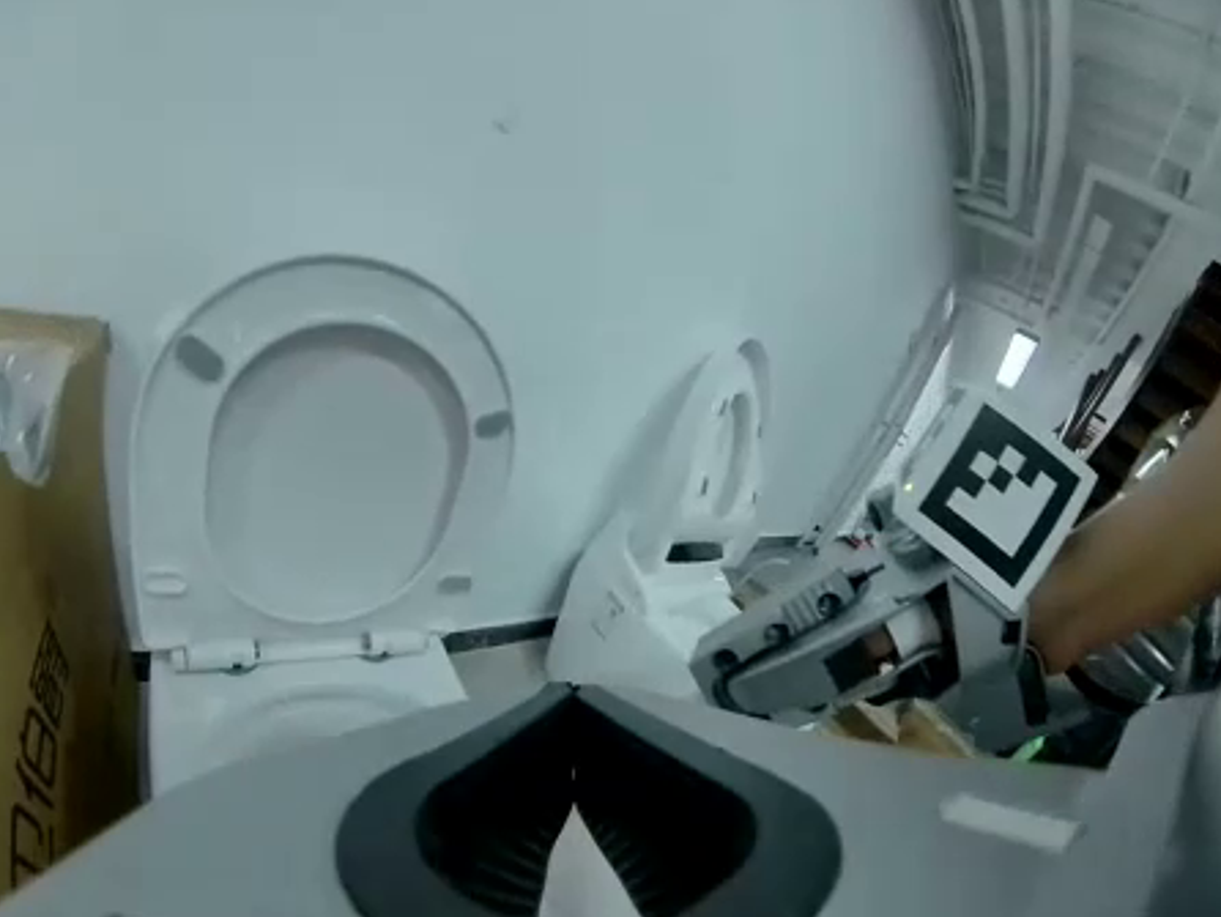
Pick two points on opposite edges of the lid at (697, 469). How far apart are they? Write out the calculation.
Physical span: about 42.4 cm
Edge pixels: (692, 544), (706, 358)
Apparent span = sqrt((706 - 692)^2 + (544 - 358)^2) = 187 px
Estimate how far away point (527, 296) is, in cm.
61.0
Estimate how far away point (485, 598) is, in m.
0.97
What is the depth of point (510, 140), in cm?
46.0
